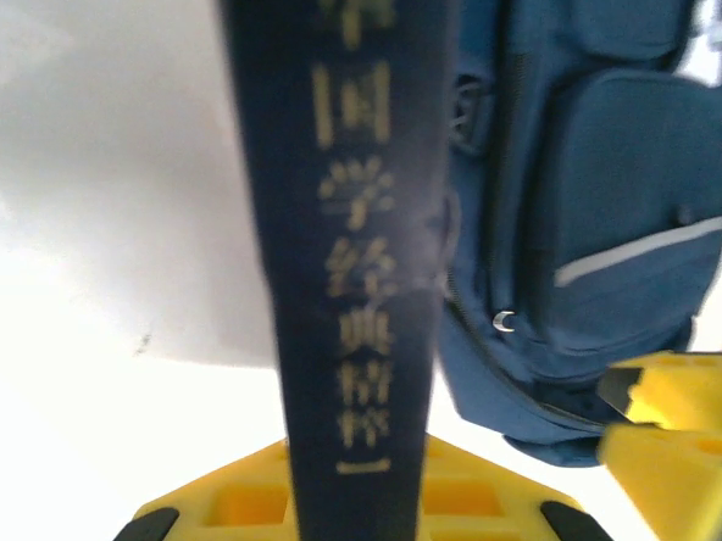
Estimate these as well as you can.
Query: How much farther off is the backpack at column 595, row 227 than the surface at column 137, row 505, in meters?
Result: 0.068 m
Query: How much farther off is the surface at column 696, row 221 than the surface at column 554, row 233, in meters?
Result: 0.110 m
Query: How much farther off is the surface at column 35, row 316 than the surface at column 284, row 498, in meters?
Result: 0.077 m
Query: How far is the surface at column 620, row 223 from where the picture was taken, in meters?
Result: 0.264 m
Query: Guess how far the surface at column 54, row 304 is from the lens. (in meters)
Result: 0.150 m
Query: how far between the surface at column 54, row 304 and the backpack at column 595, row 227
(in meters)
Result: 0.242 m
